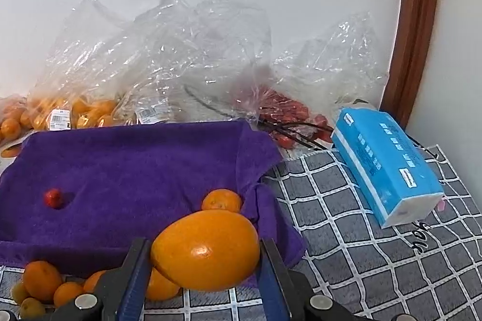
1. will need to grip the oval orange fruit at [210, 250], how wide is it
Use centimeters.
Just about 4.0 centimeters.
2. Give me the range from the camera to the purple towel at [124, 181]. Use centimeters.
Roughly 36.8 centimeters.
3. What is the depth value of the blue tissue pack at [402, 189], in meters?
It's 0.260 meters away.
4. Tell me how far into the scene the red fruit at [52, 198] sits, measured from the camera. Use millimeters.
Roughly 324 millimeters.
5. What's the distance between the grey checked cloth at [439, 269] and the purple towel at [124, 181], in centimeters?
Straight line: 39.4 centimeters.
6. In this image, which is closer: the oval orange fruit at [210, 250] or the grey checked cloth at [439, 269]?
The oval orange fruit is closer to the camera.
